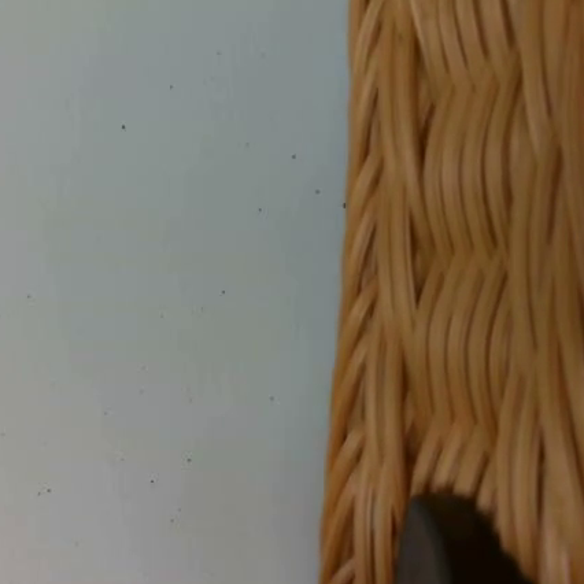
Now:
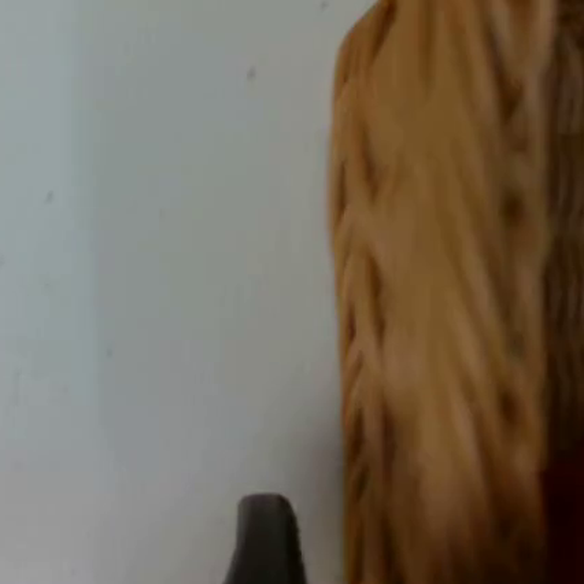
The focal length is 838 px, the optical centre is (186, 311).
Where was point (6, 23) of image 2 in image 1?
out of view
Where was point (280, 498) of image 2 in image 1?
on the gripper
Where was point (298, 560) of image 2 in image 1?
on the gripper
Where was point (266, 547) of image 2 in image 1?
on the gripper
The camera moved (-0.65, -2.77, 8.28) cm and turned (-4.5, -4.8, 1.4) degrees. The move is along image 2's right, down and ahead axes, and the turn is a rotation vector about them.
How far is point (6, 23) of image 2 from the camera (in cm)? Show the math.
In image 1: out of view, so can't triangulate
Depth by eye: about 15.0 cm
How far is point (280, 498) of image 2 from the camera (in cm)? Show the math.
In image 1: it moves with the camera, so can't triangulate
Depth by eye: about 10.9 cm
